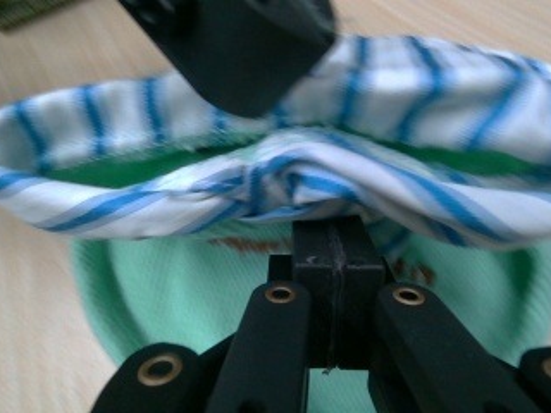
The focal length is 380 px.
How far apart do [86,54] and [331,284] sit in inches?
9.08

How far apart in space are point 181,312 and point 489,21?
212 mm

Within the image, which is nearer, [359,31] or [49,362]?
[49,362]

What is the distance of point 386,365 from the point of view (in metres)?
0.066

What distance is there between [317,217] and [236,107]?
0.034 m

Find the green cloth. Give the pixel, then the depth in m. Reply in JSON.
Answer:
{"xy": [188, 291], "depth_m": 0.142}

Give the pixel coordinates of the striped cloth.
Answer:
[300, 184]

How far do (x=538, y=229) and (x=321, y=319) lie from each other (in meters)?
0.043

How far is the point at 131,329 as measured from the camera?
0.138 meters

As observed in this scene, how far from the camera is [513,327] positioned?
12.0 centimetres

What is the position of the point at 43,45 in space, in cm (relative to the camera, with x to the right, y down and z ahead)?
(-15.0, -10.5, 24.5)

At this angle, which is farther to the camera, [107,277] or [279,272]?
[107,277]

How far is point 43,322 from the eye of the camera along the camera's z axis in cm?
14.6

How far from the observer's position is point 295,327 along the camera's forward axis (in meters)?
0.060

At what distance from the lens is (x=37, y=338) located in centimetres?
14.3

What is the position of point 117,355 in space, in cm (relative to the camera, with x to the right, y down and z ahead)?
(-5.6, 5.3, 13.4)

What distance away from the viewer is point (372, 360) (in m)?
0.073

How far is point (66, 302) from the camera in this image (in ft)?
0.488

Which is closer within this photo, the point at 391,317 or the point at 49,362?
the point at 391,317
